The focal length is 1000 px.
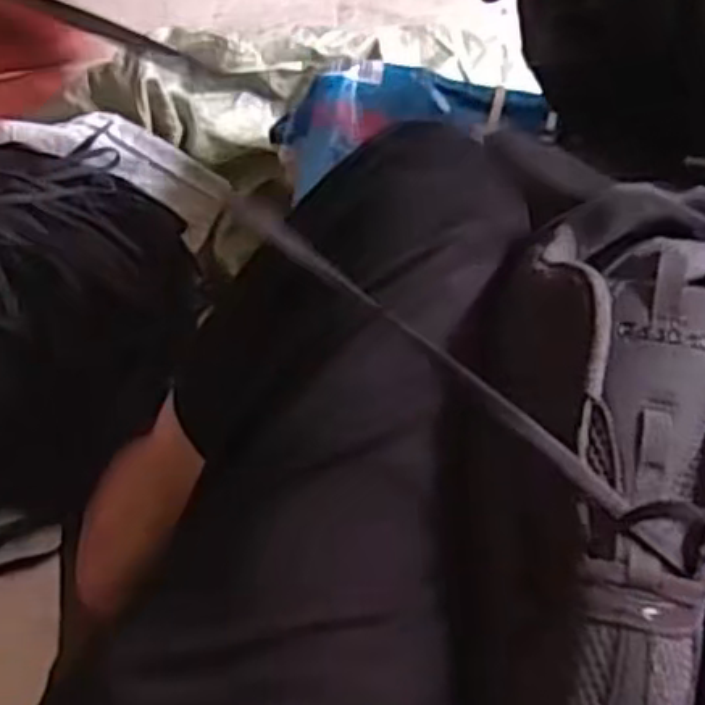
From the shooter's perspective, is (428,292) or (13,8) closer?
(13,8)

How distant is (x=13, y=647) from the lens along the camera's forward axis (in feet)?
2.336

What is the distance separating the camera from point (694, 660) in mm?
384

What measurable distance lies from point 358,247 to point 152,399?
379mm

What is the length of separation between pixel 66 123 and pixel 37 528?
34.9cm

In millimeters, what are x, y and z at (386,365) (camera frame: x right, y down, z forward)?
(13, 4, 412)

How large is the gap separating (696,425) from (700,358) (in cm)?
2.4

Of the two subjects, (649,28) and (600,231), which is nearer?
(600,231)

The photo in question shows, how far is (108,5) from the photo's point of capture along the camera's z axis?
1.060 metres

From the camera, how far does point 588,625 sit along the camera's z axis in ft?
1.199

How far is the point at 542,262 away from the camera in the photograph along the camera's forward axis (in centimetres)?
41.6

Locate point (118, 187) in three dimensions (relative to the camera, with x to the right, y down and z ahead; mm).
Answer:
(-210, -148, 874)

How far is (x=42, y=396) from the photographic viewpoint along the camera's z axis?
778 millimetres

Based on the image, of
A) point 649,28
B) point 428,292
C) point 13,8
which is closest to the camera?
point 13,8

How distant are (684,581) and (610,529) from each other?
1.24 inches

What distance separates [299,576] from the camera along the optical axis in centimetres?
38.5

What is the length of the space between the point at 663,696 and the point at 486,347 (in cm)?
14.0

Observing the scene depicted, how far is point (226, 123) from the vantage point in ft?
2.992

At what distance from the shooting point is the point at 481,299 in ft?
1.388

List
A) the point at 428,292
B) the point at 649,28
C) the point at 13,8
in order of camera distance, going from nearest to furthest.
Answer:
the point at 13,8
the point at 428,292
the point at 649,28

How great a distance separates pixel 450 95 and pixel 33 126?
1.230 feet

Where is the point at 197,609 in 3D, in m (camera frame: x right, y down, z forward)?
(-0.059, 0.095, 0.390)
